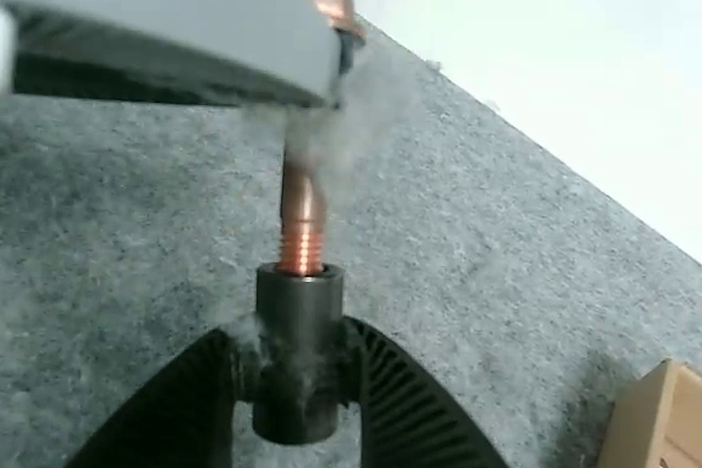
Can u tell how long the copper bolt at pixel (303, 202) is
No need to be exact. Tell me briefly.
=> About 1 in, I think.
